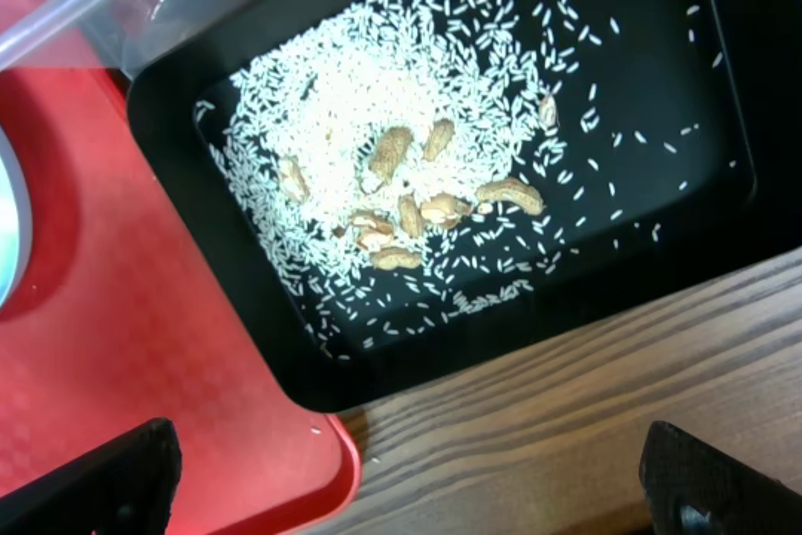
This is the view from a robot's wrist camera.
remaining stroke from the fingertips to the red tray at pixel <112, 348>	175 millimetres
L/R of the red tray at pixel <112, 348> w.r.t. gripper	left
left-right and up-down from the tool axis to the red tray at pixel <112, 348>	left by 185 millimetres; down by 98 millimetres
